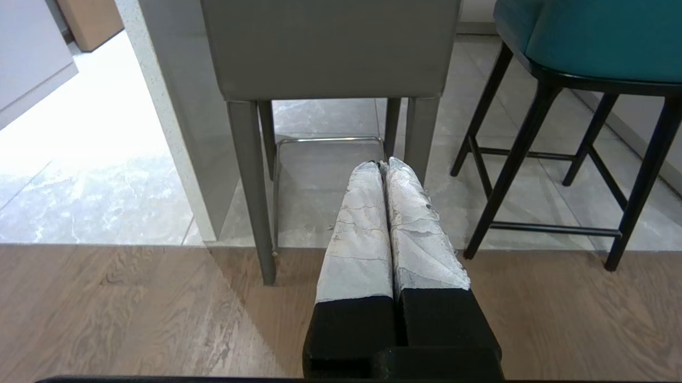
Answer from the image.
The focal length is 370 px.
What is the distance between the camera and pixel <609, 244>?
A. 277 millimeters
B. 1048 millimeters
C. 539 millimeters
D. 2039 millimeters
B
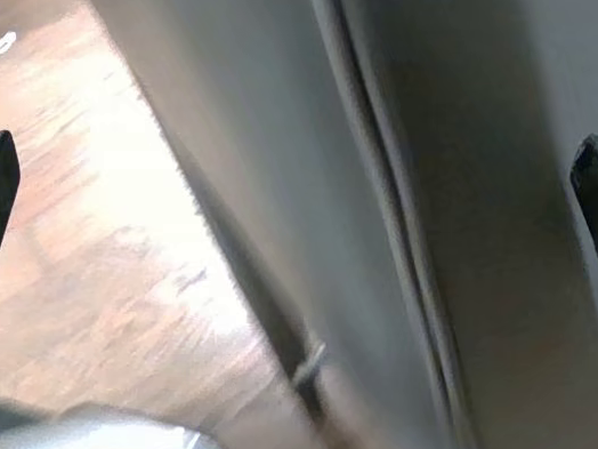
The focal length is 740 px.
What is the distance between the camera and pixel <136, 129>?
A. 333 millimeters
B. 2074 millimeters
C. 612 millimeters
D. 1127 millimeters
D
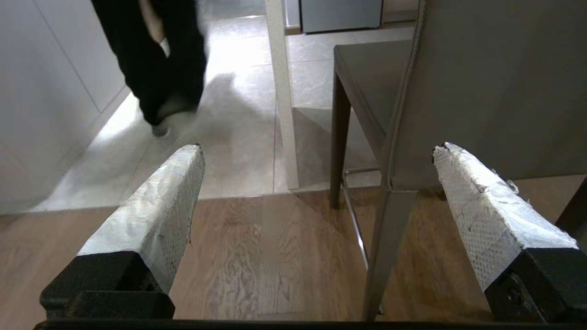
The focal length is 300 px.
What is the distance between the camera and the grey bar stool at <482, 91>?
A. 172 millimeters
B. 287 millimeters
B
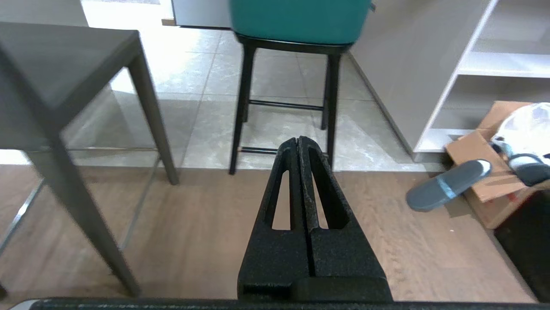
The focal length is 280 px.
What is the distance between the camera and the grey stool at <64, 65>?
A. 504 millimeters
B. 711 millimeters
A
